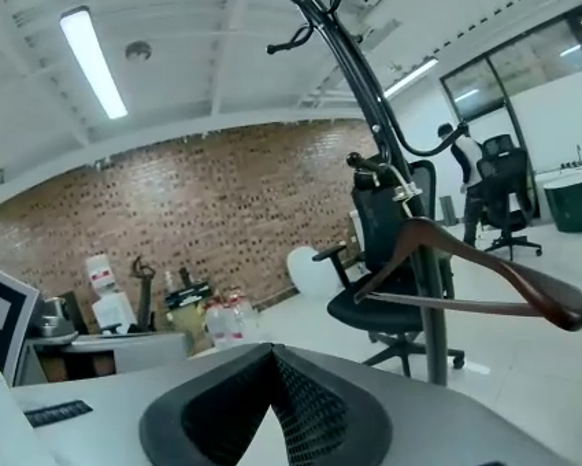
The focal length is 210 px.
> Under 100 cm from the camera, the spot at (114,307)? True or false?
False
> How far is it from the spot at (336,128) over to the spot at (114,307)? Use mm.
Around 6434 mm, point to point.
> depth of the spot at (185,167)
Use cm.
366.3 cm, roughly.
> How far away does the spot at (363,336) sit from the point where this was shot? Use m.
2.343 m from the camera.
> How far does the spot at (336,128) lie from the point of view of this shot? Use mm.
About 5495 mm from the camera.
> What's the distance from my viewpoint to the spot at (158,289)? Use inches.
Depth: 126.1 in.
